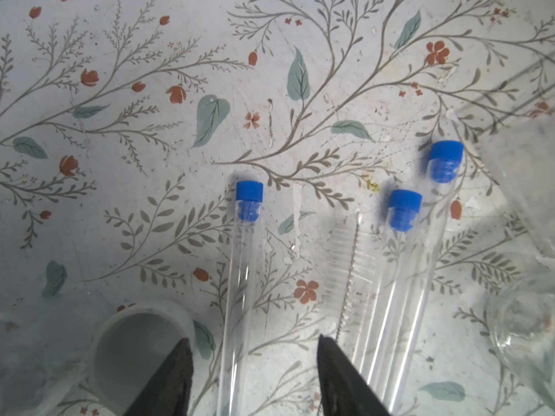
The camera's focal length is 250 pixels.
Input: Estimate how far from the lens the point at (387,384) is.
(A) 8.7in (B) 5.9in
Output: B
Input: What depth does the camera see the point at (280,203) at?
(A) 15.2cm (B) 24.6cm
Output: A
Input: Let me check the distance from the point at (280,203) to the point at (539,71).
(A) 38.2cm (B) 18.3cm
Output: B
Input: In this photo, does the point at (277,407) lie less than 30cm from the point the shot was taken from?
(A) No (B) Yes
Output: B
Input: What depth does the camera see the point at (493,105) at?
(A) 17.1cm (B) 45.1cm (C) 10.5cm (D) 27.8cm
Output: A
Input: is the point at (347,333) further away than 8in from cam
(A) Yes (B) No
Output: B
